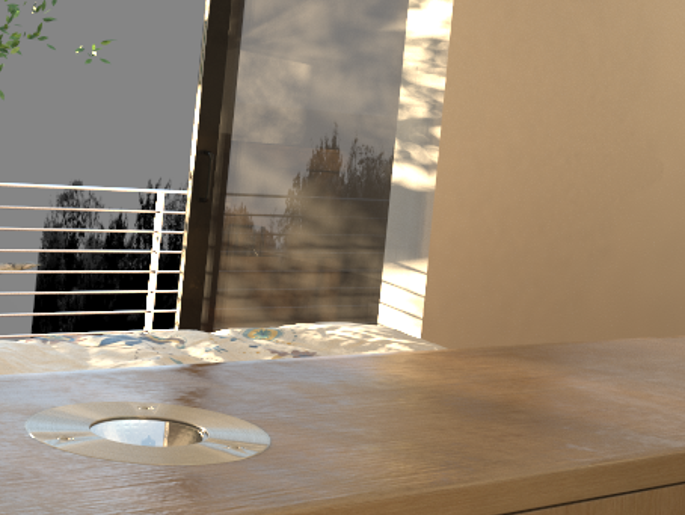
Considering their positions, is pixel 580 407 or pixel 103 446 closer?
pixel 103 446

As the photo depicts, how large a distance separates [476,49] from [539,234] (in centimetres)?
85

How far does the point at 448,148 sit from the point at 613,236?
1102mm

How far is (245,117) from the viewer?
14.6 ft

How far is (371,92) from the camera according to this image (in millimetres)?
4810

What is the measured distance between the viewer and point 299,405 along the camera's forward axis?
885mm

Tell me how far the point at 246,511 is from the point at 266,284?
398 cm

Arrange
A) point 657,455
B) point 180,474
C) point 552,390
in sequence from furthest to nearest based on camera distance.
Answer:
point 552,390, point 657,455, point 180,474

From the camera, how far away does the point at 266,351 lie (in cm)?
313

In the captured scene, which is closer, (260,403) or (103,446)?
(103,446)

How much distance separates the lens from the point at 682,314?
6.20 metres

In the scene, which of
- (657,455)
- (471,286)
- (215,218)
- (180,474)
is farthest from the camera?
(471,286)

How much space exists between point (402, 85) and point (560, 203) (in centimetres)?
101

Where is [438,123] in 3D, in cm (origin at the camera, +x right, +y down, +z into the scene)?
(36, -51, 503)

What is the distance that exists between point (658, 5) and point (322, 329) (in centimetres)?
303

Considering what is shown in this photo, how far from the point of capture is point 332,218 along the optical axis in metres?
4.77

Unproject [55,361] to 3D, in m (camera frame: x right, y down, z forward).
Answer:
(-0.61, 0.22, 2.88)

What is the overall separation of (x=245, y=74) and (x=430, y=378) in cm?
350

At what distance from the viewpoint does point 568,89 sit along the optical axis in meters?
5.46

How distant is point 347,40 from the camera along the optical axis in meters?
4.70

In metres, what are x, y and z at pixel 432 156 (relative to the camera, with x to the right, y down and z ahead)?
(0.34, -0.38, 5.05)

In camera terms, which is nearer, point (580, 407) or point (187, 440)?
point (580, 407)

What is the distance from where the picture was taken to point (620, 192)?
5.78m
